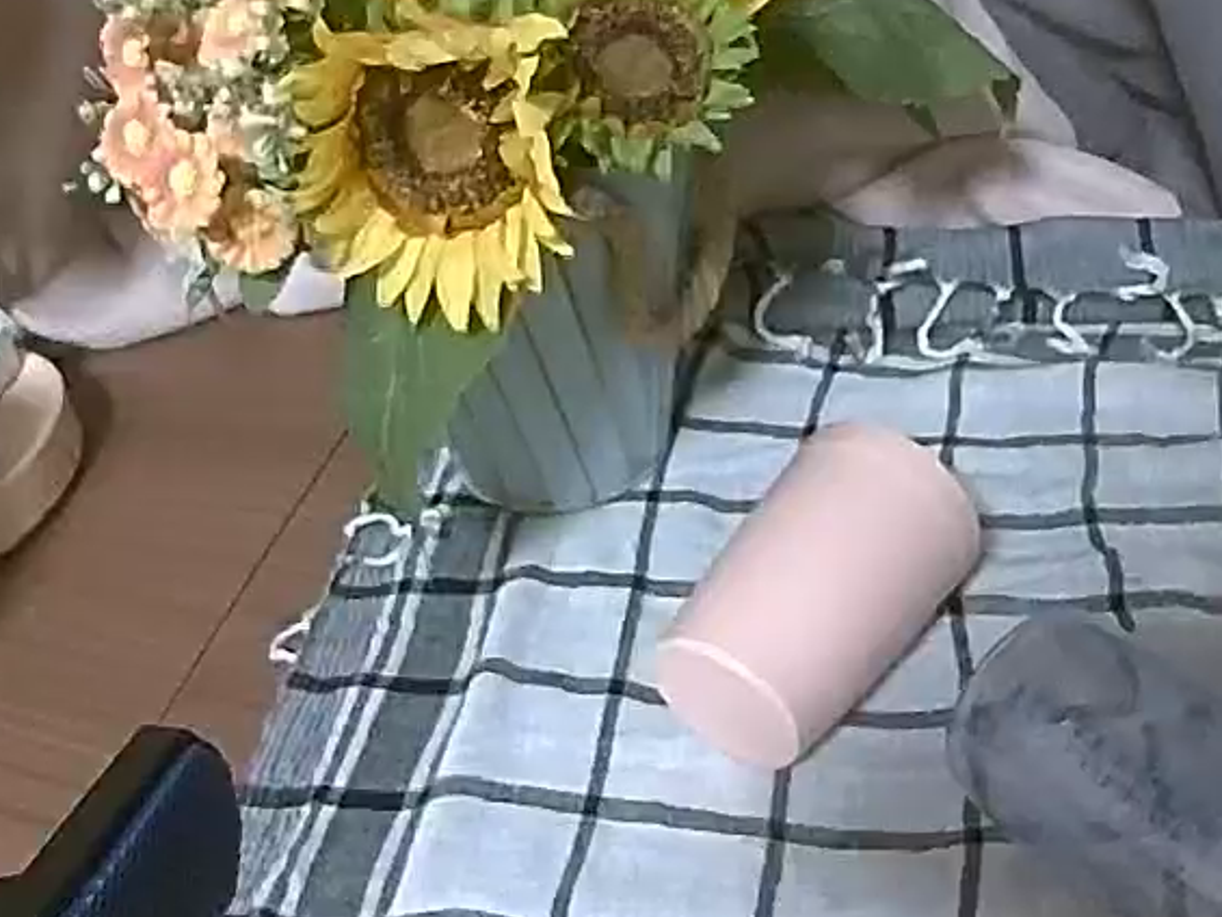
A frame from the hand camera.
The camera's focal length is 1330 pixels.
> Which way should the pink cup slide to reach the nearer side edge of the photo, right or left? Return JSON.
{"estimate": "right"}
> Moving sideways at a steady speed, the pink cup would exit the picture slowest by heading which way, right or left? Return JSON.
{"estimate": "left"}
